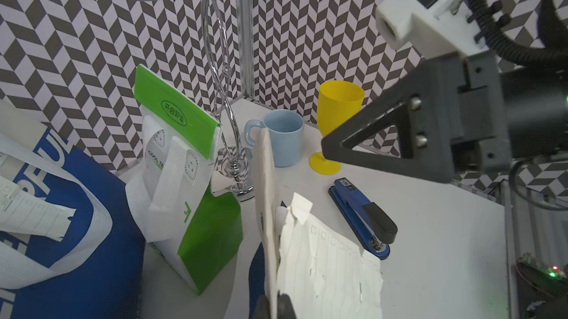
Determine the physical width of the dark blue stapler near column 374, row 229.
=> 2.3 inches
